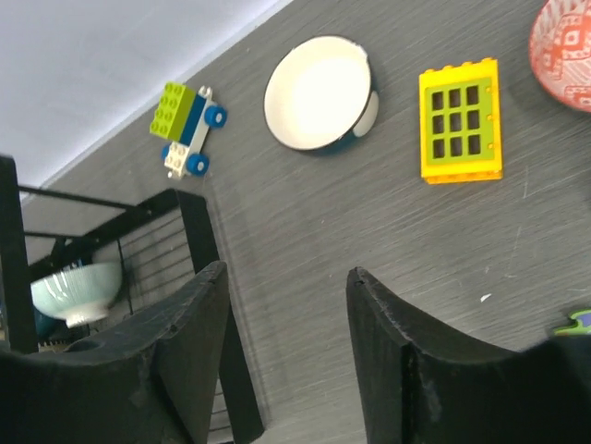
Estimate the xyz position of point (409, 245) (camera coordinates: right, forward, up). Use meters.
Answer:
(0.109, 0.381, -0.023)

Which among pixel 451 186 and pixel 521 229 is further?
pixel 451 186

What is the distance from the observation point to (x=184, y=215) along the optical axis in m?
0.43

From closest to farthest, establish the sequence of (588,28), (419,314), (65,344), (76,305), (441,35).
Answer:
(419,314) < (588,28) < (441,35) < (76,305) < (65,344)

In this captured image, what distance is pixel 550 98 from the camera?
34.2 cm

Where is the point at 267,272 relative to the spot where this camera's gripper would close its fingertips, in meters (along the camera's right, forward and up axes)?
(-0.028, 0.300, -0.037)

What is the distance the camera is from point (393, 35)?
1.365ft

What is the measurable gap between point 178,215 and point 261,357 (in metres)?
0.20

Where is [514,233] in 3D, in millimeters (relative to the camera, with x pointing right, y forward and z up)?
(188, 341, -10)

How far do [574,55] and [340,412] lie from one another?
377mm

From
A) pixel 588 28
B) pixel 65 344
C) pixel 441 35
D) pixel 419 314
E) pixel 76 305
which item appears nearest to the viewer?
pixel 419 314

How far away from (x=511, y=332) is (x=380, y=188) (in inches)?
6.81

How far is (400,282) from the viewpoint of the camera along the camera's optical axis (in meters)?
0.38

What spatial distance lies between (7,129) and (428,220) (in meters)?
0.57

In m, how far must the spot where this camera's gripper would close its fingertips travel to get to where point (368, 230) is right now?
0.26

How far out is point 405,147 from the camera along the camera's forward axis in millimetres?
395

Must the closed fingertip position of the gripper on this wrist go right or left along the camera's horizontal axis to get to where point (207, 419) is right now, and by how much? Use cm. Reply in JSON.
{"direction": "left", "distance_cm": 2.3}

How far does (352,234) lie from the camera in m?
0.41

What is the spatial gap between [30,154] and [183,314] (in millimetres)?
660

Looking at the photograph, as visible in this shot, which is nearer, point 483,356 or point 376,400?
point 483,356

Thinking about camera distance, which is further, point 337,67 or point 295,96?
point 295,96

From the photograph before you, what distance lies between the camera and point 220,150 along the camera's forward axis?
503mm

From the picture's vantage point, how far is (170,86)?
46.4 centimetres

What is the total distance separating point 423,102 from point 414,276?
16.0 cm

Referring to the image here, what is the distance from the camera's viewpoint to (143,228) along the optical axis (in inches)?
20.95

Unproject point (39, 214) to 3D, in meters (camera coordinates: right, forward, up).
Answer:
(-0.440, 0.679, 0.013)

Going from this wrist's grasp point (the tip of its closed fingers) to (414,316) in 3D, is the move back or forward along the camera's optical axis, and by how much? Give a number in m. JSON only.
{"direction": "back", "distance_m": 0.054}
